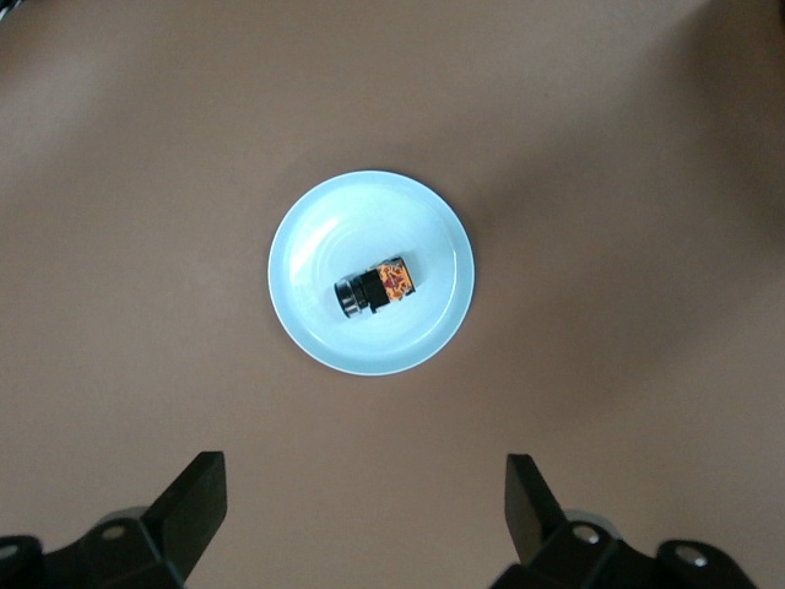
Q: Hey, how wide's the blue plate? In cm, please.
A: 18.5
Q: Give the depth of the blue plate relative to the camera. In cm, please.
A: 42.8
